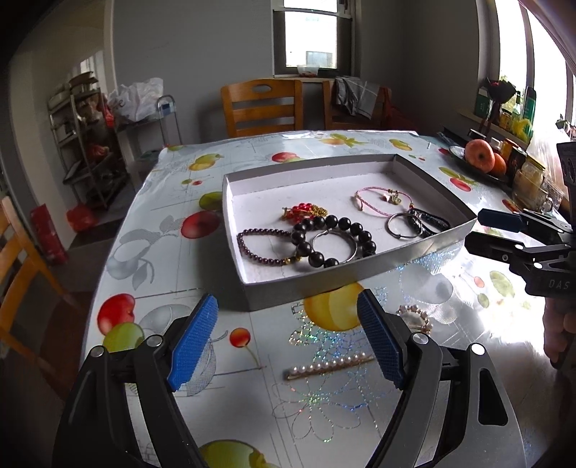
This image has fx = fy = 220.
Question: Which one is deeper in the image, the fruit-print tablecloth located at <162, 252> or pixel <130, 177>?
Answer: pixel <130, 177>

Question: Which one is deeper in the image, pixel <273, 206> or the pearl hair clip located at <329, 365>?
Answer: pixel <273, 206>

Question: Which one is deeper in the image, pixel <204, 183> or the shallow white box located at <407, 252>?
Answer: pixel <204, 183>

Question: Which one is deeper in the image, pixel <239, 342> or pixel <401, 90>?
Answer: pixel <401, 90>

